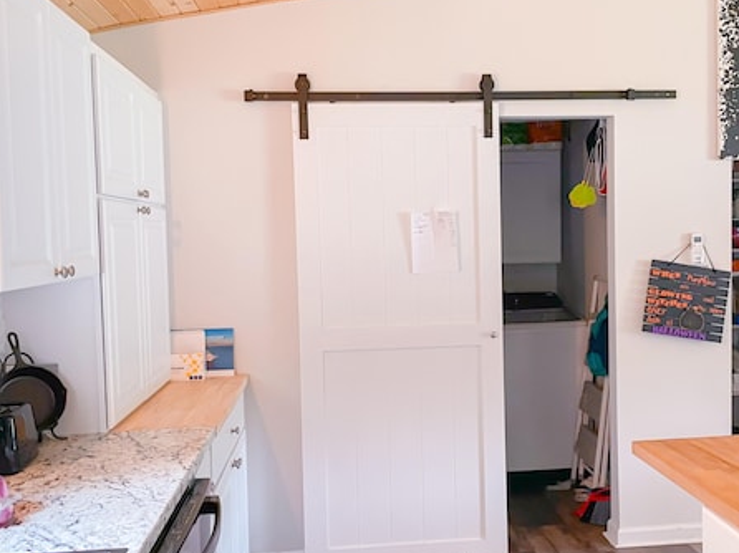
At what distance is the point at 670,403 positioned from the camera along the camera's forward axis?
3.09 metres

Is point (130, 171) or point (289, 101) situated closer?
point (130, 171)

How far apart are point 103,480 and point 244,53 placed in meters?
1.89

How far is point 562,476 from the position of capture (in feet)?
13.1

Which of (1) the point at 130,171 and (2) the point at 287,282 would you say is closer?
(1) the point at 130,171

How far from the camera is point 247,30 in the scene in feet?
9.79

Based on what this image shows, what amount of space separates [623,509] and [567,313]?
1.34 meters

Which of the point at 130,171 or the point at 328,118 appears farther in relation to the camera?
the point at 328,118

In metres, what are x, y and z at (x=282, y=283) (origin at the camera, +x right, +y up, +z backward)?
(-0.37, -0.03, -3.04)

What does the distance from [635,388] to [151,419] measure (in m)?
2.05

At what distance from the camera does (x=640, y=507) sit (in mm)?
3097

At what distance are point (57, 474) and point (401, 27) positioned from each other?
216cm

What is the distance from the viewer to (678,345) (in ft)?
10.1

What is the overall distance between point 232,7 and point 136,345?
147 cm

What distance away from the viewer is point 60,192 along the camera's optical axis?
185cm

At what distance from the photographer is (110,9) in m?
2.77

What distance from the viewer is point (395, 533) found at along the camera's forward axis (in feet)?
9.93

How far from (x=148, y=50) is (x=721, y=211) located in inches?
103

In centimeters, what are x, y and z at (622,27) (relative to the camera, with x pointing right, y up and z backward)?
(113, 111, -301)

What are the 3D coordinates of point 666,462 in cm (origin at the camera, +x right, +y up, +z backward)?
(68, -42, -153)

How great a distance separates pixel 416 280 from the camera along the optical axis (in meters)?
2.98
